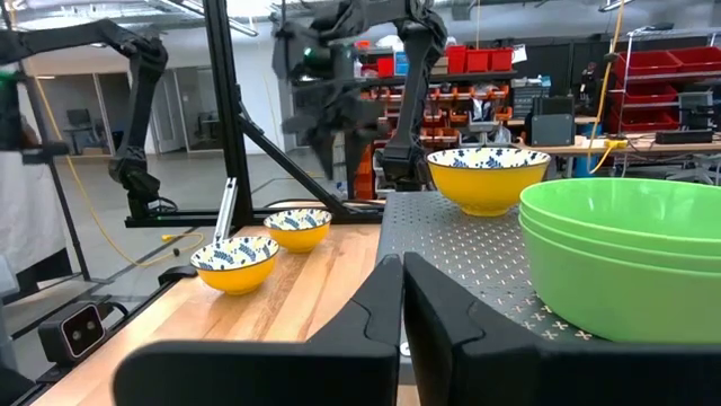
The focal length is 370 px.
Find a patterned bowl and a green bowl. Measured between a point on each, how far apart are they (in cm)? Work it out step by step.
Patterned bowl: at (299, 226), depth ≈ 68.8 cm
Green bowl: at (632, 302), depth ≈ 15.9 cm
Offset across the image ≈ 23.7 cm
Depth offset = 68.8 - 15.9 = 52.9 cm
Straight-line distance = √(offset across the image² + depth offset²) = √(23.7² + 52.9²) = 58.0 cm
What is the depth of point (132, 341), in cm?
42.4
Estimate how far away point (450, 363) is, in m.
0.062
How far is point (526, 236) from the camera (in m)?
0.198
